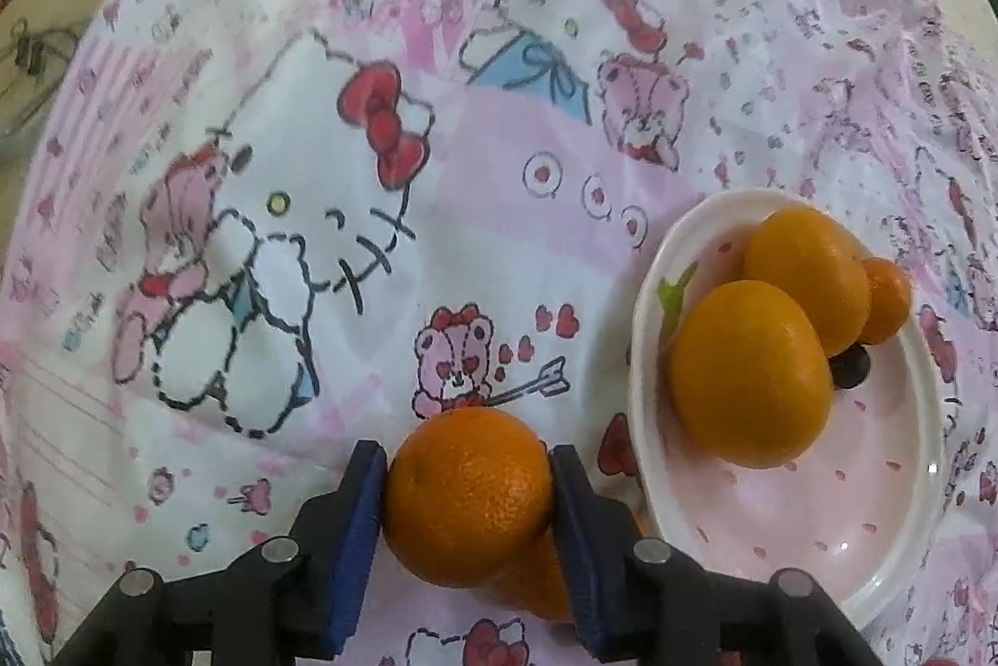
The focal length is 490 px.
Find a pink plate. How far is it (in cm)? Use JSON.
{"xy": [850, 514], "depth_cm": 16.8}
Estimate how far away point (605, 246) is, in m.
0.170
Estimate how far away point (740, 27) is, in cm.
21.3
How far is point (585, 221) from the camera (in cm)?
16.9
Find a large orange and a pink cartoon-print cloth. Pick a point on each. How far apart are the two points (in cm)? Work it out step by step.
Large orange: pixel (471, 489), depth: about 9.9 cm
Pink cartoon-print cloth: pixel (391, 109), depth: about 15.9 cm
Difference across the image: about 11.4 cm
Depth difference = 15.9 - 9.9 = 6.0 cm
Total distance = sqrt(difference across the image^2 + depth difference^2) = sqrt(11.4^2 + 6.0^2) = 12.9 cm
